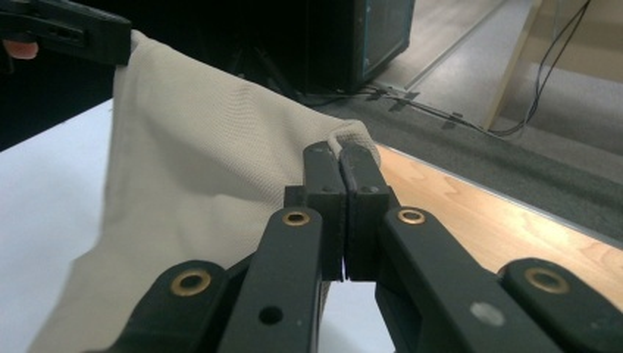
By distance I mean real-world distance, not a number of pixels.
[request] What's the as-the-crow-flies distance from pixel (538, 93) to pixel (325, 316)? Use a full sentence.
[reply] In the real scene, pixel (538, 93) and pixel (325, 316) are separated by 130.1 cm, point to point.
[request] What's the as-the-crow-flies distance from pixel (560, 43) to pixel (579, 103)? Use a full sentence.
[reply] In the real scene, pixel (560, 43) and pixel (579, 103) are separated by 65.5 cm, point to point.
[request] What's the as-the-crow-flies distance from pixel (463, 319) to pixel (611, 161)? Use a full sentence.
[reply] In the real scene, pixel (463, 319) and pixel (611, 161) are separated by 167.8 cm, point to point.
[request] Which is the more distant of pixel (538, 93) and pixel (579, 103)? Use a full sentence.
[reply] Measured from the camera, the farther of pixel (538, 93) and pixel (579, 103) is pixel (579, 103).
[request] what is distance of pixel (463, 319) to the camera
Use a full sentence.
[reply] Looking through the camera, pixel (463, 319) is about 4.6 cm away.
